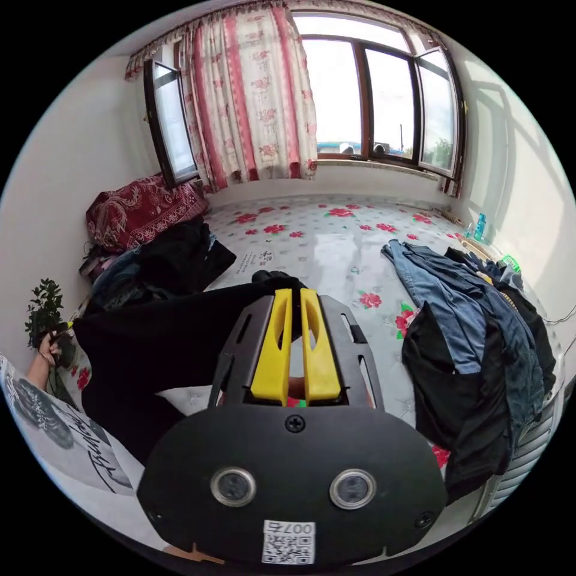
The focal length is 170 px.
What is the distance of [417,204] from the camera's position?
51.56 inches

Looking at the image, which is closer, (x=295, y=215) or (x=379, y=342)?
(x=379, y=342)

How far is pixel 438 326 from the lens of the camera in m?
0.40

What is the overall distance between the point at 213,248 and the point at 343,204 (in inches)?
46.40

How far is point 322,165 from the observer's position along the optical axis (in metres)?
1.21

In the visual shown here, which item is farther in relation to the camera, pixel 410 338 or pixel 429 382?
pixel 410 338

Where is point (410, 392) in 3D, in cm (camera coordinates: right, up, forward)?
(31.5, -25.4, 32.5)

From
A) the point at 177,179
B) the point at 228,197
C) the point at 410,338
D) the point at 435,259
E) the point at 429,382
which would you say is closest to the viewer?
the point at 429,382

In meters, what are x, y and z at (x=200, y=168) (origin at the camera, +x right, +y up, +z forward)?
(-0.850, 1.195, 1.213)

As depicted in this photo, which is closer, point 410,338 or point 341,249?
point 410,338

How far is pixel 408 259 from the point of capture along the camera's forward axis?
0.68 metres

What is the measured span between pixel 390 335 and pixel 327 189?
4.750 feet

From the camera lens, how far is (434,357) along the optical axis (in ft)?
1.17

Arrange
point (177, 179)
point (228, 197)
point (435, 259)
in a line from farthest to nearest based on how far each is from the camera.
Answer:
point (228, 197) > point (177, 179) > point (435, 259)

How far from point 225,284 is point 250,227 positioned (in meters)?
0.61

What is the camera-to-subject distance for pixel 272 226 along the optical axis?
1085mm

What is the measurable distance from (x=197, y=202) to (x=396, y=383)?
1.99 meters

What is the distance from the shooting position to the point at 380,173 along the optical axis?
1176 millimetres

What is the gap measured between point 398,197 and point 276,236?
1.36 metres

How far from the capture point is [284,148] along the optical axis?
3.622 feet

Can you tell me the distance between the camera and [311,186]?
4.520 feet

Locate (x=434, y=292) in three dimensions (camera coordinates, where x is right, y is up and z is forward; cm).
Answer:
(53.3, 0.6, 47.8)

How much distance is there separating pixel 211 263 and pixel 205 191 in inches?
47.55
